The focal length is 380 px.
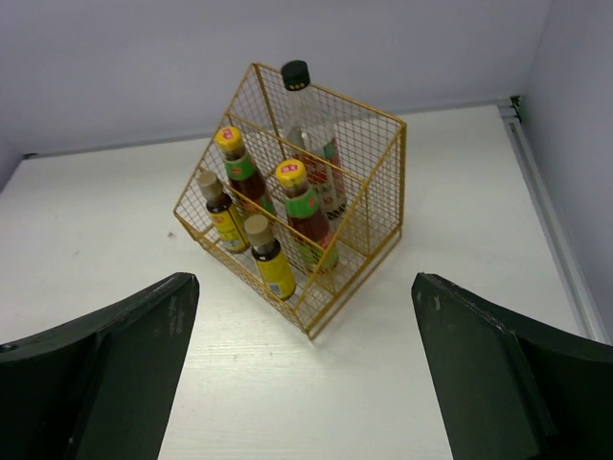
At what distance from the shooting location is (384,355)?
496 mm

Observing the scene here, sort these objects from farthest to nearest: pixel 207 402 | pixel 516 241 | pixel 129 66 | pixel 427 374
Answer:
pixel 129 66 > pixel 516 241 > pixel 207 402 > pixel 427 374

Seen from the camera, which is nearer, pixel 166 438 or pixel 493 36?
pixel 166 438

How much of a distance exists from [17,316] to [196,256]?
333 millimetres

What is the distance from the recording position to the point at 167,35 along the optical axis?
0.687 m

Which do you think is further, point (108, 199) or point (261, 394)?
point (108, 199)

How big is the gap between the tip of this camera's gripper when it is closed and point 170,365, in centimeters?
5.6

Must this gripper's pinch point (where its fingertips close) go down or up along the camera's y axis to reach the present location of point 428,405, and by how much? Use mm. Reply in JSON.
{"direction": "down", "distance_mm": 193}

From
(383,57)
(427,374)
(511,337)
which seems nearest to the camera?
(511,337)

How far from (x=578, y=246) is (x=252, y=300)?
487 mm

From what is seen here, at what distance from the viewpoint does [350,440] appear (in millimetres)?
447

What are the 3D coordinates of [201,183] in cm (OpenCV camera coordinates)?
(-12.8, -5.7, 47.5)

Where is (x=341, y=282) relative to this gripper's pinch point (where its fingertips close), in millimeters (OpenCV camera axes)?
(57, 59, 414)

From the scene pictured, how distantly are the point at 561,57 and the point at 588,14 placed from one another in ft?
0.255

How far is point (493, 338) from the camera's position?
0.280ft

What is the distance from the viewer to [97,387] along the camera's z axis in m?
0.081

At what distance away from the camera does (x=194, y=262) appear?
643 millimetres

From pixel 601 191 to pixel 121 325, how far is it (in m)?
0.602

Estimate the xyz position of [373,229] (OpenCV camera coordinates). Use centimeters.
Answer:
(11.1, 0.2, 60.0)

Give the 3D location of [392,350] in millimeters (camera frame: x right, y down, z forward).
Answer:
(118, 161, 497)

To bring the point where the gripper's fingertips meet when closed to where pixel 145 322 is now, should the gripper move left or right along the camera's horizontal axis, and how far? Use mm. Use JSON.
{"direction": "left", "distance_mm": 44}

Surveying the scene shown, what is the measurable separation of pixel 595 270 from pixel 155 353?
591mm

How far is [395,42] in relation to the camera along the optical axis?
2.194 feet

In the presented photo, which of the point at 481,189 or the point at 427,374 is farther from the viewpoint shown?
the point at 481,189

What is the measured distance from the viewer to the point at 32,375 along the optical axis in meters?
0.062

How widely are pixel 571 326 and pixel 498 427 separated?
1.620 feet

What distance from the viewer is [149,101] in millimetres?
809
